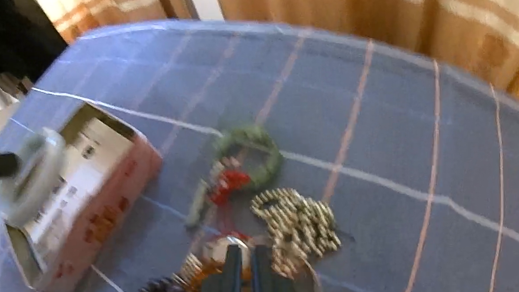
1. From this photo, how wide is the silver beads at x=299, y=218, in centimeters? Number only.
5.6
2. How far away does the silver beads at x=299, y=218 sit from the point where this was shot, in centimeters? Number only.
21.1
